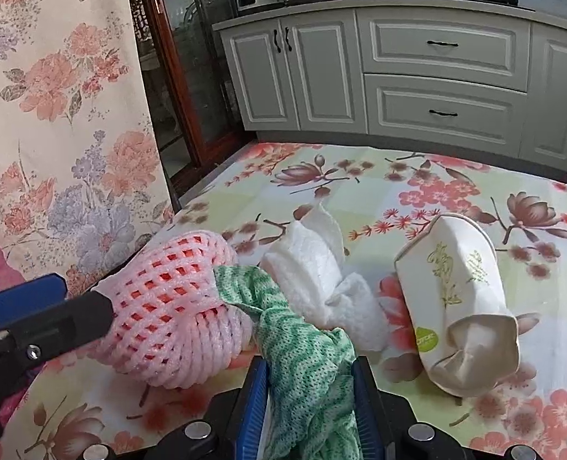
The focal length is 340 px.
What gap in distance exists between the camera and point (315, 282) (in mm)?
165

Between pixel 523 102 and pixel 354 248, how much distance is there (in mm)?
1397

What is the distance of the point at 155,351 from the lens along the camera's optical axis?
14.2 cm

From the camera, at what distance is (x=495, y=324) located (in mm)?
117

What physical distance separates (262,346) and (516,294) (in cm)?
16.1

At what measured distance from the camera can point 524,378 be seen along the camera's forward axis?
0.427 feet

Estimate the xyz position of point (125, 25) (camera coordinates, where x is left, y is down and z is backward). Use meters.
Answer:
(0.286, -0.381, -0.485)

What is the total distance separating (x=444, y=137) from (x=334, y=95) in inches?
22.22

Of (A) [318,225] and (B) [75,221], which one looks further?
(B) [75,221]

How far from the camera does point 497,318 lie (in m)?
0.12

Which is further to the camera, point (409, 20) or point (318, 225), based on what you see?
point (409, 20)

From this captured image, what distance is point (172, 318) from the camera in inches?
5.78

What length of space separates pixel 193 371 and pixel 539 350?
0.608ft

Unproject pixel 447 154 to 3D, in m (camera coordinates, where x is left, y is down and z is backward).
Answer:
(-0.756, -0.381, -1.451)

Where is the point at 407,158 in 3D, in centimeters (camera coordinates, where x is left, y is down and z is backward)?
(-12.3, -7.6, -32.4)

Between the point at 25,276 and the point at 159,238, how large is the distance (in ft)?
1.07

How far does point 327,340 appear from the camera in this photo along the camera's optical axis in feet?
0.38

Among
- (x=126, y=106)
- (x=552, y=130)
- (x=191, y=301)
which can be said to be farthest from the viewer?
(x=552, y=130)

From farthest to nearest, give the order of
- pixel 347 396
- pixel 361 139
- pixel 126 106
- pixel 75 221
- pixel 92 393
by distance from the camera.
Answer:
1. pixel 361 139
2. pixel 126 106
3. pixel 75 221
4. pixel 92 393
5. pixel 347 396

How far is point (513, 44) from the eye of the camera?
981 millimetres

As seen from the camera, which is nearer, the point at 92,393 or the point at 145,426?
the point at 145,426

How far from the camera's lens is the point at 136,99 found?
56.1 cm

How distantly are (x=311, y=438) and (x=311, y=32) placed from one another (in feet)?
5.48
